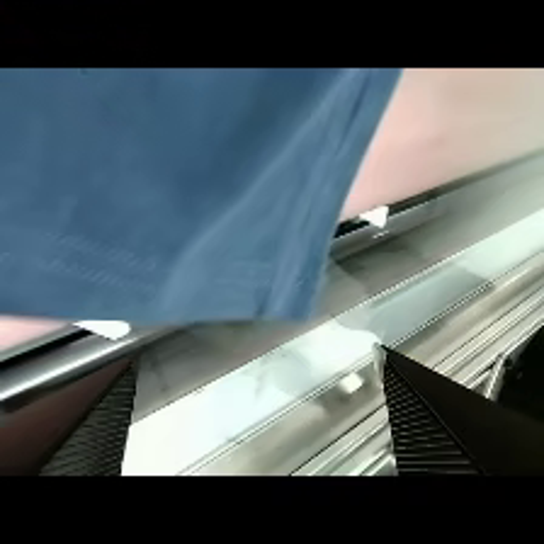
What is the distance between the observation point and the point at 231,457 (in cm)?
25.2

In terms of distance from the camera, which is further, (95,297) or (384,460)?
(384,460)

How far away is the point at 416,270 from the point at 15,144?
0.21m

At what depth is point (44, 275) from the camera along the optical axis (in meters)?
0.17

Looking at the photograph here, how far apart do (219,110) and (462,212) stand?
20.1 cm

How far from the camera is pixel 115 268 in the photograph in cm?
18.1

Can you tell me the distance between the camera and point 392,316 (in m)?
0.29

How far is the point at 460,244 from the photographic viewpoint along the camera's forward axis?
12.53 inches

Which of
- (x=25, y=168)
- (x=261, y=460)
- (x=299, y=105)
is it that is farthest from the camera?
(x=261, y=460)

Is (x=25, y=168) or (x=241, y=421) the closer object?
(x=25, y=168)

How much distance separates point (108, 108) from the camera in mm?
154

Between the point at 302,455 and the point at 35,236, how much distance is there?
7.83 inches

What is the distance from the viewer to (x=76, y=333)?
0.609 feet

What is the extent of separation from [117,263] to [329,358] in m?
0.12

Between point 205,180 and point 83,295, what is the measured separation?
52 mm

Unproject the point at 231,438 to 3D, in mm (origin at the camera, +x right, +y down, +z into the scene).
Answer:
(-9, 65, 241)

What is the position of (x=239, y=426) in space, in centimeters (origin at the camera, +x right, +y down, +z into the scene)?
(-0.6, 6.0, 24.1)

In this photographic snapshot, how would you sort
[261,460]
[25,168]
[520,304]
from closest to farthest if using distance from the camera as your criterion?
[25,168], [261,460], [520,304]

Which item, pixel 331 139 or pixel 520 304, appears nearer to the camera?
pixel 331 139

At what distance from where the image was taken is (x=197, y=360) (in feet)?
0.72

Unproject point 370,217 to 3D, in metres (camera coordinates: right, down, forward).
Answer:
(0.054, -0.030, 0.270)

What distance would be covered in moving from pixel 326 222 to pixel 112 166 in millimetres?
107

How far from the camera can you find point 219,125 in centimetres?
18.1
